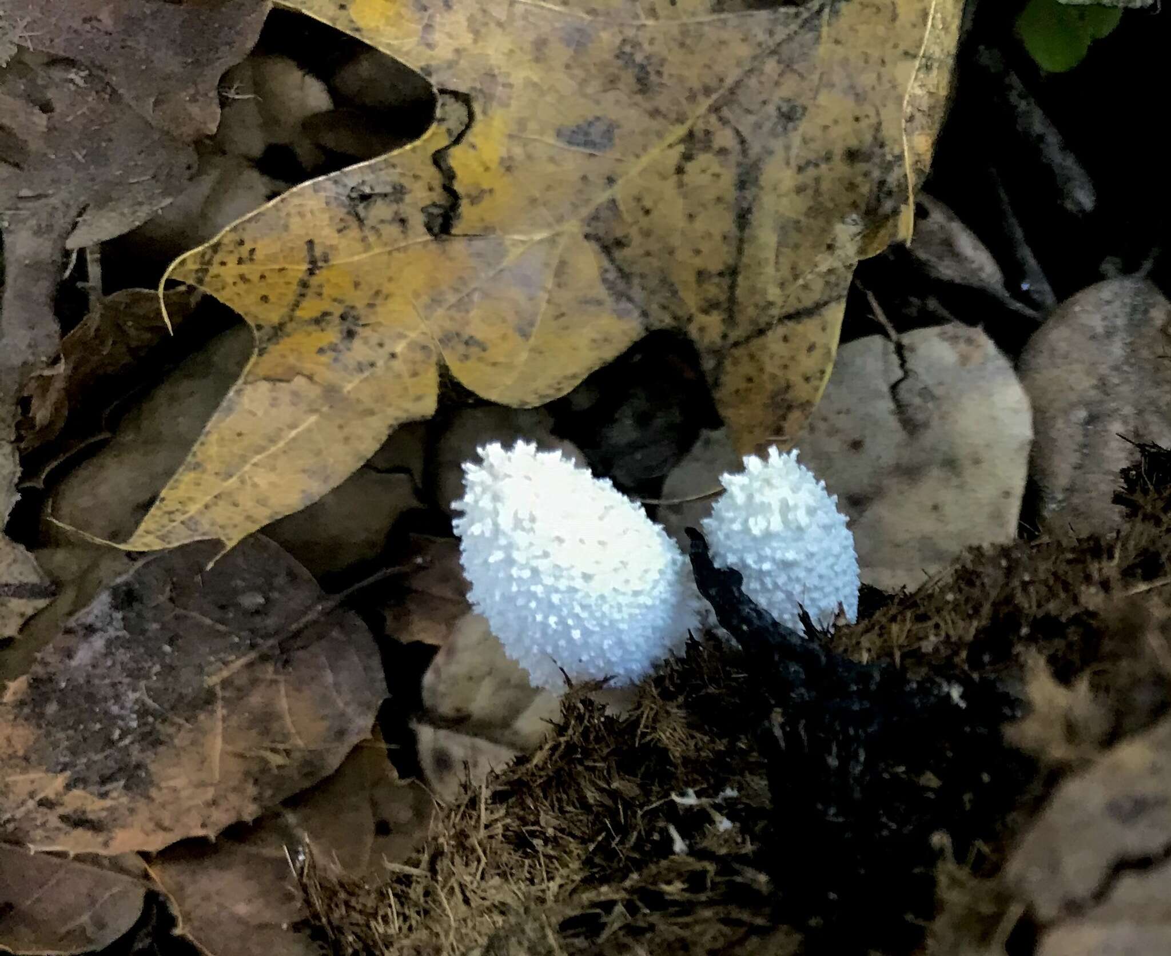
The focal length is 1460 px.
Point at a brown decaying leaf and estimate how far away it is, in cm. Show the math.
Location: (921, 449)
Endpoints: (910, 587), (936, 327)
Span in the image = sqrt((936 - 910)**2 + (587 - 327)**2) = 261 px
Physical span ~ 2.8 cm
Depth = focal length * physical span / span in the image = 1460 * 2.8 / 261 = 15.7 cm
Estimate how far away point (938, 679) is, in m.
0.12
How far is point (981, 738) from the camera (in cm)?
11.5
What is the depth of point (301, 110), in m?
0.16
